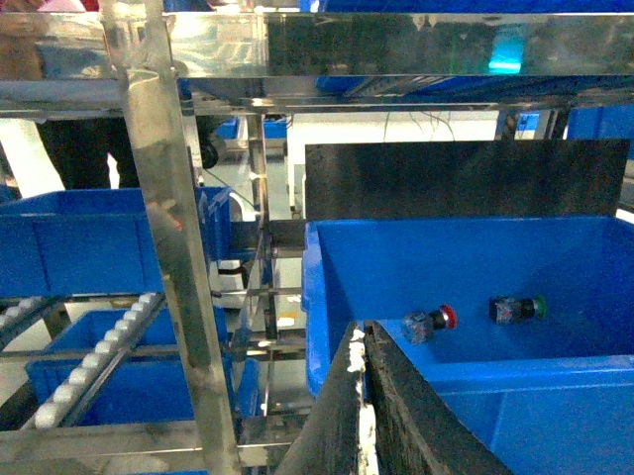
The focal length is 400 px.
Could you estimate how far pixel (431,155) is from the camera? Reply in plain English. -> Approximately 58.3 centimeters.
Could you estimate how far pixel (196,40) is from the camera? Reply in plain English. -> Approximately 23.9 centimeters.
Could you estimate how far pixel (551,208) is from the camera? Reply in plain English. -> Approximately 61.8 centimeters.
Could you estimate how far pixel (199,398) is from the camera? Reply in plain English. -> Approximately 39.1 centimeters.
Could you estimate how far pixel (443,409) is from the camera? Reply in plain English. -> Approximately 7.0 centimeters.
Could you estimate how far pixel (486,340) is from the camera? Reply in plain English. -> Approximately 58.8 centimeters.
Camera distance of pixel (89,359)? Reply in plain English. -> Close to 57.8 centimeters.
